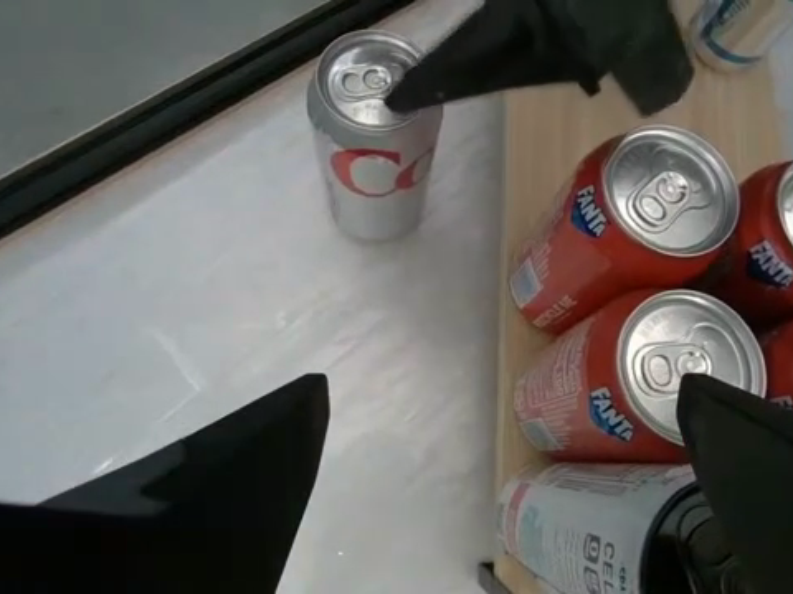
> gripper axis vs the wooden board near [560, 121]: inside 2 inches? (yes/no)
No.
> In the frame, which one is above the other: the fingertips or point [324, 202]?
Point [324, 202].
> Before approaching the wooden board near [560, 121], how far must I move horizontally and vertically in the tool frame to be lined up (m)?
Right 0.061 metres, then up 0.048 metres.
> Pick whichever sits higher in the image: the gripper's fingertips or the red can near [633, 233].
The red can near [633, 233].
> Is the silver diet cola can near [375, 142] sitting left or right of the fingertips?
Left.
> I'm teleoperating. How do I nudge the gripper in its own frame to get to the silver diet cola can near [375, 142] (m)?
Left 0.044 metres, then up 0.041 metres, then forward 0.155 metres.
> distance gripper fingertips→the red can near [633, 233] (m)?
Around 0.109 metres.
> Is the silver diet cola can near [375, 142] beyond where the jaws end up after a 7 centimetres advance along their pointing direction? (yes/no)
Yes.
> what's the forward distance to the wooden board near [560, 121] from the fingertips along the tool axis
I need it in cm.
Around 26.7 centimetres.
